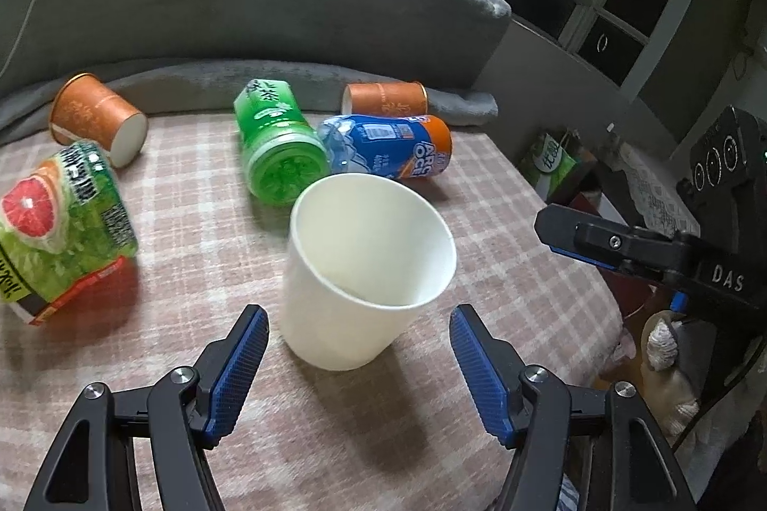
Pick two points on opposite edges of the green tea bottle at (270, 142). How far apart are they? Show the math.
Physical size ≈ 5.9 cm
Edges: (240, 151), (316, 130)
Size in pixels = √((316 − 240)² + (151 − 130)²) = 79 px
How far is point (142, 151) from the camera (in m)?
0.248
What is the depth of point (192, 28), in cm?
26.8
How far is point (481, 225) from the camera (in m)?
0.323
